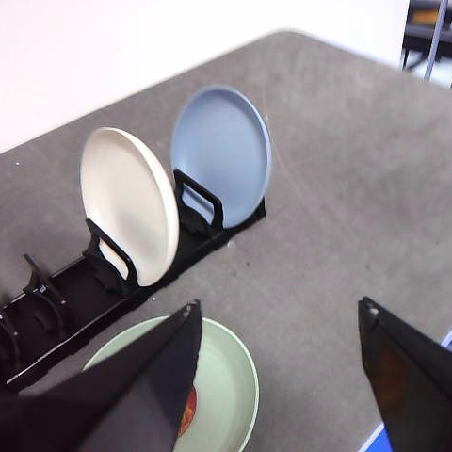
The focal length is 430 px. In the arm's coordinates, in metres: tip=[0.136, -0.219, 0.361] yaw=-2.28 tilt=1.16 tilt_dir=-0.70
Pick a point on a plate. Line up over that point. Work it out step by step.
Plate: pixel (227, 377)
Where the gripper would land: below the image
Error right in the image ≈ -0.067 m
Error up in the image ≈ 0.155 m
Image right, in the arm's axes = (cos(yaw), sin(yaw)) = (cos(-2.28), sin(-2.28)) = (-0.651, -0.759)
Image up, in the arm's axes = (-sin(yaw), cos(yaw)) = (0.759, -0.651)
Move = error right · image right + error up · image up = -0.067 · (-0.651, -0.759) + 0.155 · (0.759, -0.651) = (0.161, -0.050) m
Target = tip + move = (0.136, -0.219) + (0.161, -0.050) = (0.297, -0.269) m
Distance to move = √(0.161² + (-0.050)²) = 0.169 m
Lined up before the move (within 0.02 m)? 0.169 ≥ 0.02, so no
